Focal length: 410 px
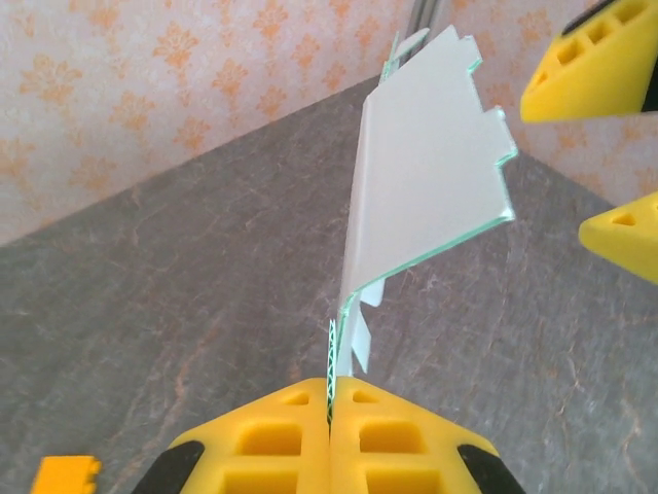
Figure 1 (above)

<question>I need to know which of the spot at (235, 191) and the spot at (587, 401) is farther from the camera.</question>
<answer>The spot at (235, 191)</answer>
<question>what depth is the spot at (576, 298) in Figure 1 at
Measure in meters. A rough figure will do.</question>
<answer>0.51 m</answer>
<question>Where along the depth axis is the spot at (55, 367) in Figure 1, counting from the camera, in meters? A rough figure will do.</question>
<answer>0.39 m</answer>
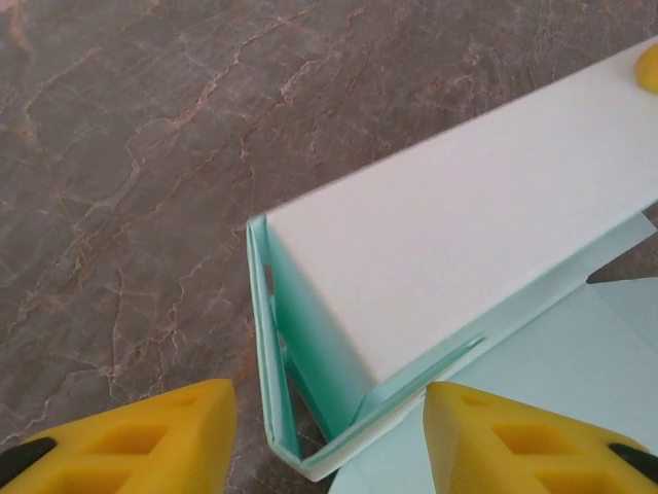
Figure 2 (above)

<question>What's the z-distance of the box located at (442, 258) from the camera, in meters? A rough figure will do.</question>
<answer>0.07 m</answer>
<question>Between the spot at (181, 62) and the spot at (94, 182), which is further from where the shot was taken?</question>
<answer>The spot at (181, 62)</answer>
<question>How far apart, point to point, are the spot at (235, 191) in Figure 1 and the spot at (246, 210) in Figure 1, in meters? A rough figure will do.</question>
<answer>0.04 m</answer>
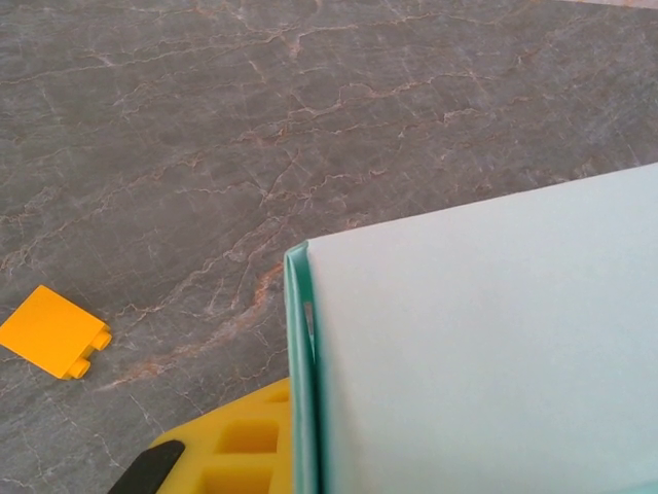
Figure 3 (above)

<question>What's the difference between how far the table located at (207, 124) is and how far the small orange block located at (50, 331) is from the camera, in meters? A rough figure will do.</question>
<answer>0.08 m</answer>
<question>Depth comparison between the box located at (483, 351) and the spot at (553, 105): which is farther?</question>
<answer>The spot at (553, 105)</answer>
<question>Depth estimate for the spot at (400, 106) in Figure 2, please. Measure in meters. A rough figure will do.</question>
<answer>0.25 m</answer>
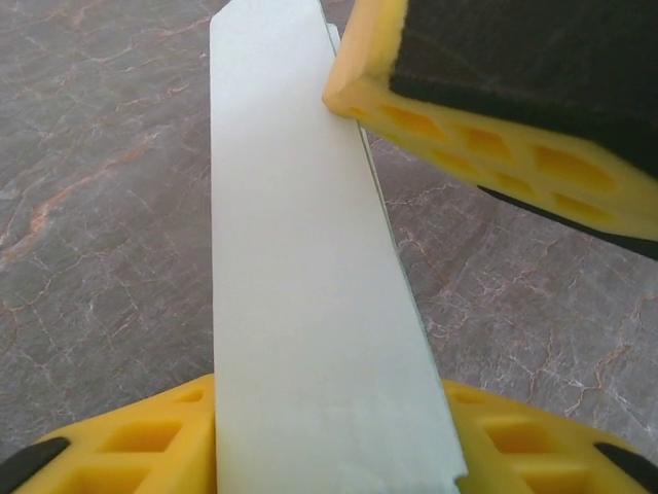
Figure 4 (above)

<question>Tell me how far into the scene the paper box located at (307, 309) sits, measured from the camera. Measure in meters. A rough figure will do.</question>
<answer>0.08 m</answer>
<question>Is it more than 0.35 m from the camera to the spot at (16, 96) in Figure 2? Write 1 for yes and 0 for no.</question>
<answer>0</answer>
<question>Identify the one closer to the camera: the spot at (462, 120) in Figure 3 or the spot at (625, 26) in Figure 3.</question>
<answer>The spot at (462, 120) in Figure 3</answer>
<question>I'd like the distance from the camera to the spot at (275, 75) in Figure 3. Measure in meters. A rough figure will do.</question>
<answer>0.31 m</answer>
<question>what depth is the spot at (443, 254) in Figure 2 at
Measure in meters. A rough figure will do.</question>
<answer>0.08 m</answer>
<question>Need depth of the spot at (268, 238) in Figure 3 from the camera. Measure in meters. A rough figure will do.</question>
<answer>0.26 m</answer>
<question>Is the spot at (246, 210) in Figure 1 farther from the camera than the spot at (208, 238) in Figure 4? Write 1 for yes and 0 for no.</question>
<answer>1</answer>
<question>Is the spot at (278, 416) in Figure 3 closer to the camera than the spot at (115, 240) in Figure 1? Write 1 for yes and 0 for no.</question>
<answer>1</answer>
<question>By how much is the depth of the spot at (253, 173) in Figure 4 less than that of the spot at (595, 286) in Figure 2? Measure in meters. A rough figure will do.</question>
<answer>0.12 m</answer>
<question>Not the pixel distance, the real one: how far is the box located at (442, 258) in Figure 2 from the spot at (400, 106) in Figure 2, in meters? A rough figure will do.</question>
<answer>0.20 m</answer>
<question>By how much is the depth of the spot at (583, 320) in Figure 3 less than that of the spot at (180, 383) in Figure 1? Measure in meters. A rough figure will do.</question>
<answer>0.35 m</answer>
